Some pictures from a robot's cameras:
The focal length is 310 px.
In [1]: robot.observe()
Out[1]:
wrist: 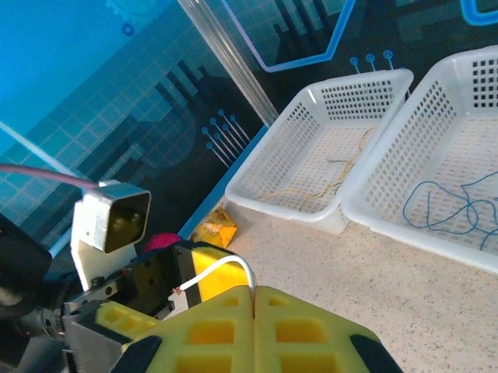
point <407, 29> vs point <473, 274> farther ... point <407, 29>
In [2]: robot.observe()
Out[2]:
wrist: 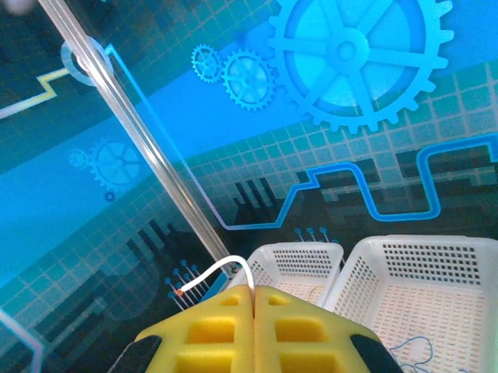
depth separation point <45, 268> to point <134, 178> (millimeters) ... 179
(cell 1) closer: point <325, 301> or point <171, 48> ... point <325, 301>
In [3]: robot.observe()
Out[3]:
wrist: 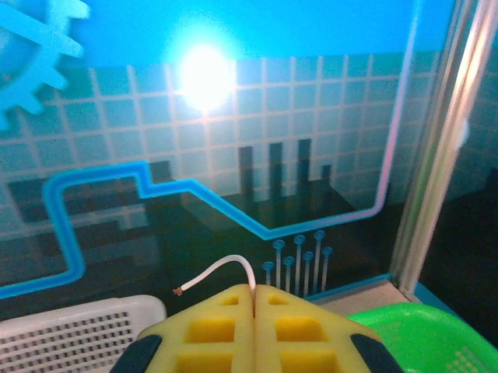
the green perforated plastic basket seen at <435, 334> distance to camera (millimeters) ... 388
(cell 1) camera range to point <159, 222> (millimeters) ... 796
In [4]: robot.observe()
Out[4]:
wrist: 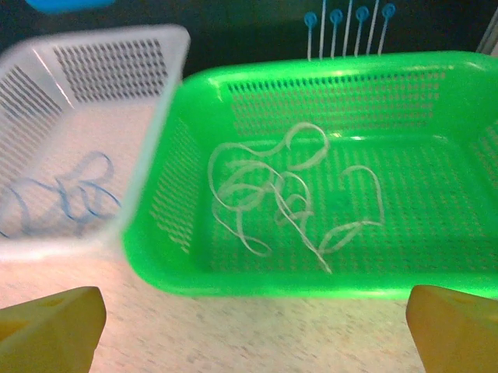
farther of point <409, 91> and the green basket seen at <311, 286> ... point <409, 91>
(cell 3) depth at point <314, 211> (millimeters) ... 482
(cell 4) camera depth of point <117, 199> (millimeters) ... 372
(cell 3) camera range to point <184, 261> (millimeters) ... 443
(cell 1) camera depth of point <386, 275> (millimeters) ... 431
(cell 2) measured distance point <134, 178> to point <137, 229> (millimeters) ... 141
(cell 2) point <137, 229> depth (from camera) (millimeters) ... 840
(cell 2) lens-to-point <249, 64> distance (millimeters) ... 591
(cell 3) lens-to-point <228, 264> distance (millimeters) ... 472
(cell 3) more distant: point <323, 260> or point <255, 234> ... point <323, 260>
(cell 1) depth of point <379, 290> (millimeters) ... 422
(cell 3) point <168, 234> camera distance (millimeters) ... 416
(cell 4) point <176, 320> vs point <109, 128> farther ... point <109, 128>
